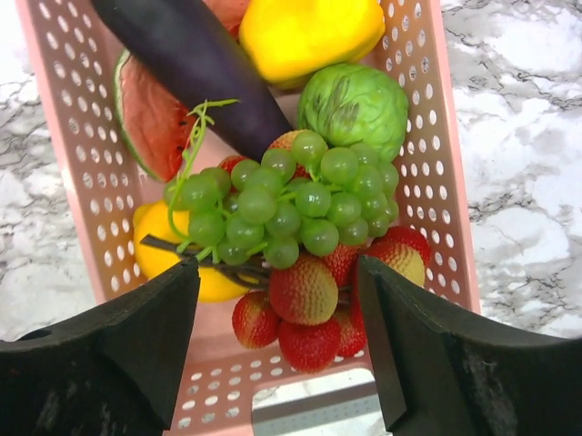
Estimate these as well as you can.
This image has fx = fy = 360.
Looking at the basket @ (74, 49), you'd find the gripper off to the right in this shot.
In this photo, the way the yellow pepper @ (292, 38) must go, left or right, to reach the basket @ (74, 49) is left.
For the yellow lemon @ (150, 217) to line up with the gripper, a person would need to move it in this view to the right.
